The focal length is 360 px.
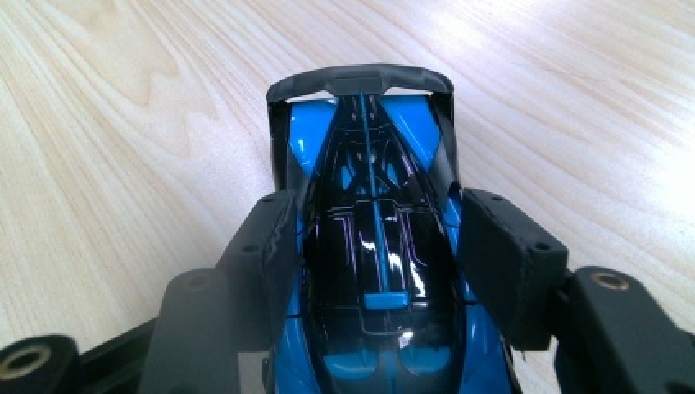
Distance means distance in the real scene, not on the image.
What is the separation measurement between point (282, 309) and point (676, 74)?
22.2 cm

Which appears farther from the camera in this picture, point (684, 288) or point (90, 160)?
point (90, 160)

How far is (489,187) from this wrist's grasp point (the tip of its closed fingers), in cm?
6.2

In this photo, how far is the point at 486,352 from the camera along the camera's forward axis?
0.264ft

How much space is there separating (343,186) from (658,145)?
0.153m

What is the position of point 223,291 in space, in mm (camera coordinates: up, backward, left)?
(-16, -61, 21)

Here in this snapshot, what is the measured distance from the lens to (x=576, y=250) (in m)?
0.133

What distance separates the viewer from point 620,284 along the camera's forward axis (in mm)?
63

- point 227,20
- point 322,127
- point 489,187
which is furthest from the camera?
point 227,20

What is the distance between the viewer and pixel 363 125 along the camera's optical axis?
0.352 ft

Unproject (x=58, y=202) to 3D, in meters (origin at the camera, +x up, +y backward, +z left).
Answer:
(-0.003, -0.147, 0.120)

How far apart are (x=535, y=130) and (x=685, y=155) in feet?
0.206

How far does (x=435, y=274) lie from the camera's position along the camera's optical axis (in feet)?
0.275

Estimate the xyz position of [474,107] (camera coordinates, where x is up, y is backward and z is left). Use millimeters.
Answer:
(42, -169, -61)

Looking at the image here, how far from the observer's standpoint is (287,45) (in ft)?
0.633

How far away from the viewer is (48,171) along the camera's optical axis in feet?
0.509

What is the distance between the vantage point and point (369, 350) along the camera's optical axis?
0.080 m

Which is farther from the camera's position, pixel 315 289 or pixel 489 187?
pixel 489 187

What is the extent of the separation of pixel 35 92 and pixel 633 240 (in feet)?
0.916

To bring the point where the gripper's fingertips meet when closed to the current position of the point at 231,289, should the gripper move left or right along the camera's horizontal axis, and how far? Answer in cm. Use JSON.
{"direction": "left", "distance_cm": 3.0}

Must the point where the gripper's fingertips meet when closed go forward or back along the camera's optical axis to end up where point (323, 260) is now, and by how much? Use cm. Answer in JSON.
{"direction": "back", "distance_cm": 2.6}

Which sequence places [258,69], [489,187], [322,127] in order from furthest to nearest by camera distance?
[258,69], [489,187], [322,127]

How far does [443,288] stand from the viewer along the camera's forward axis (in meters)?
0.083

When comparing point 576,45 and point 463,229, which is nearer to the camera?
point 463,229

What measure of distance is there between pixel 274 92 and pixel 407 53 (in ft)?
0.332

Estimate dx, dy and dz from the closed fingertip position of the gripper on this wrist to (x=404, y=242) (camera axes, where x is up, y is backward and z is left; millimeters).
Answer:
(-4, 27, -5)

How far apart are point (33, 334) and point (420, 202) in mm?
138
